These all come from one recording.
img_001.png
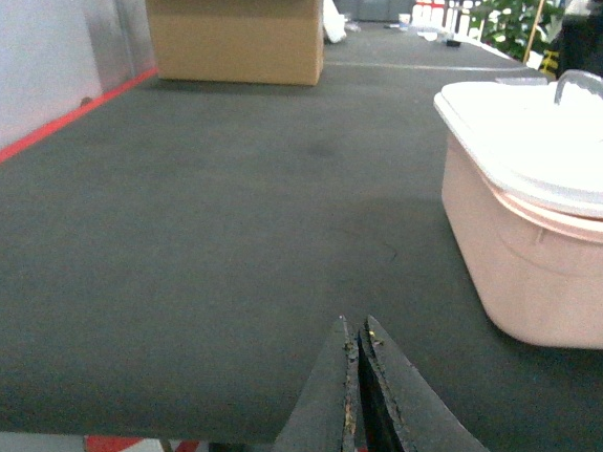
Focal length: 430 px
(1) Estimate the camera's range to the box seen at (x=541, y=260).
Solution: 30.0cm
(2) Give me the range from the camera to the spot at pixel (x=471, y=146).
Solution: 37.2cm
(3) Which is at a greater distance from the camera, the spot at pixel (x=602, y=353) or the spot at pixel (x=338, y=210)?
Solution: the spot at pixel (x=338, y=210)
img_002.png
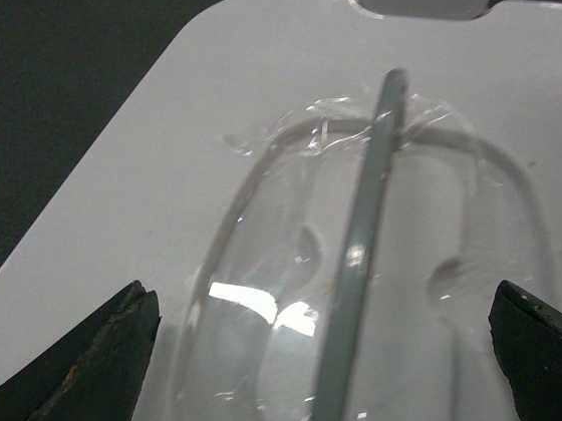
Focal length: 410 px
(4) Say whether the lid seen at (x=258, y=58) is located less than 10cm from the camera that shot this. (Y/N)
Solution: N
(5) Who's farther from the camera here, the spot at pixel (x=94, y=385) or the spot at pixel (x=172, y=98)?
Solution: the spot at pixel (x=172, y=98)
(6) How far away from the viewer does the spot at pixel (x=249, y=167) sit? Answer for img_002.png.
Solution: 14.8cm
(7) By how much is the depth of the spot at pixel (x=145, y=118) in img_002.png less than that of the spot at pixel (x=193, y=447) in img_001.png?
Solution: 73.0cm
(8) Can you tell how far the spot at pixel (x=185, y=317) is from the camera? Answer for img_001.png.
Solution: 40.6cm
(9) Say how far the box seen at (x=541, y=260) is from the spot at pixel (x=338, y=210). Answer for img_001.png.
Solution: 31.2cm
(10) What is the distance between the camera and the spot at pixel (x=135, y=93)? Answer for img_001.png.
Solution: 110.4cm
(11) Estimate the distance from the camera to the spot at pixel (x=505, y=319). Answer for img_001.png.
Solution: 35.4cm
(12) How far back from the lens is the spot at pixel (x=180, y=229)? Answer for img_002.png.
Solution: 13.4cm
